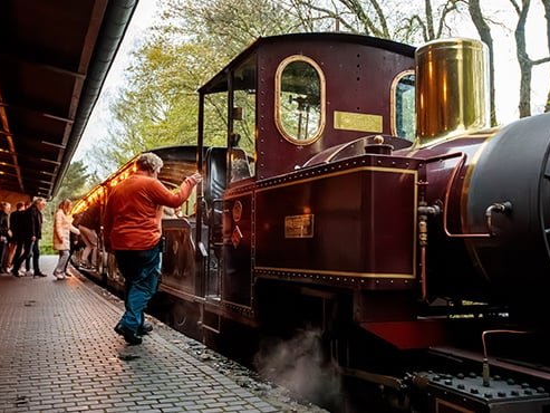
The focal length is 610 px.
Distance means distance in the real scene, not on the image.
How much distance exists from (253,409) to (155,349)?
184cm

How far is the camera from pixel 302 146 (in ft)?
16.0

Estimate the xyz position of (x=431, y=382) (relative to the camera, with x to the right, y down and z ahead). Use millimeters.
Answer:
(673, 757, 2602)

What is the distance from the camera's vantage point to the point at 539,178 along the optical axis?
251cm

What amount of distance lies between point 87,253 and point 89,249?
1.55ft

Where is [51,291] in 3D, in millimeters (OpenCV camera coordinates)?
(-3643, 1394, 10039)

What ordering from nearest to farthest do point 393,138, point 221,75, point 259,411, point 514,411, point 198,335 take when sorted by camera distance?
1. point 514,411
2. point 259,411
3. point 393,138
4. point 221,75
5. point 198,335

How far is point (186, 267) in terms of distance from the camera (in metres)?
6.88

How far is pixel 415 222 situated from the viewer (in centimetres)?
325

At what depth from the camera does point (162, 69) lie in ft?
66.1

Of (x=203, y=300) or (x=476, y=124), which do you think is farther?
(x=203, y=300)

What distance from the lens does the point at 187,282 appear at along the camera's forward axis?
681 cm

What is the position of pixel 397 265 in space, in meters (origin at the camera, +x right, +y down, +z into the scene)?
(0.65, 0.31, 3.22)

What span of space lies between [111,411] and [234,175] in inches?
106

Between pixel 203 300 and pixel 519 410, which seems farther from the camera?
pixel 203 300

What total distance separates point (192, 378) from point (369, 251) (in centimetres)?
156

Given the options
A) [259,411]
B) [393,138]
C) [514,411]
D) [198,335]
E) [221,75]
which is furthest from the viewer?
[198,335]

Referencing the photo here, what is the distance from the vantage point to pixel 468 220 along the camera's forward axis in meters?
2.93

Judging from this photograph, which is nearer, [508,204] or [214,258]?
[508,204]

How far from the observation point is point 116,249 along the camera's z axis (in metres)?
5.12

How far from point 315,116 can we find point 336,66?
1.45 feet

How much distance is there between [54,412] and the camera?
126 inches

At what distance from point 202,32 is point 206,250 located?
1343 cm
